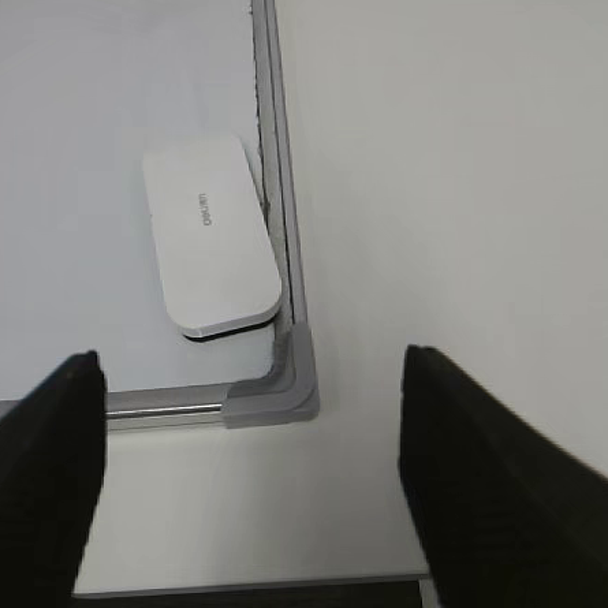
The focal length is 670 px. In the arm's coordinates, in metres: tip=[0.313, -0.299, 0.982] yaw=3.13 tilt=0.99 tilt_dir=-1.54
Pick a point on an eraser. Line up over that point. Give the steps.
Eraser: at (209, 238)
Going straight down, the gripper lands at: (276, 564)
Error right in the image ≈ -0.031 m
Error up in the image ≈ 0.170 m
Image right, in the arm's axes = (cos(yaw), sin(yaw)) = (cos(3.13), sin(3.13)) = (-1.000, 0.012)
Image up, in the arm's axes = (-sin(yaw), cos(yaw)) = (-0.012, -1.000)
Move = error right × image right + error up × image up = -0.031 × (-1.000, 0.012) + 0.170 × (-0.012, -1.000) = (0.029, -0.170) m
New position = tip + move = (0.313, -0.299) + (0.029, -0.170) = (0.342, -0.469) m
Distance to move = √(0.029² + (-0.170)²) = 0.172 m
Lined up already (within 0.02 m)? 0.172 ≥ 0.02, so no
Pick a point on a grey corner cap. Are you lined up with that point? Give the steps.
Grey corner cap: at (280, 392)
Going straight down, the gripper lands at: (276, 564)
Error right in the image ≈ 0.005 m
Error up in the image ≈ 0.075 m
Image right, in the arm's axes = (cos(yaw), sin(yaw)) = (cos(3.13), sin(3.13)) = (-1.000, 0.012)
Image up, in the arm's axes = (-sin(yaw), cos(yaw)) = (-0.012, -1.000)
Move = error right × image right + error up × image up = 0.005 × (-1.000, 0.012) + 0.075 × (-0.012, -1.000) = (-0.006, -0.075) m
New position = tip + move = (0.313, -0.299) + (-0.006, -0.075) = (0.307, -0.374) m
Distance to move = √((-0.006)² + (-0.075)²) = 0.075 m
Lined up (within 0.02 m)? 0.075 ≥ 0.02, so no
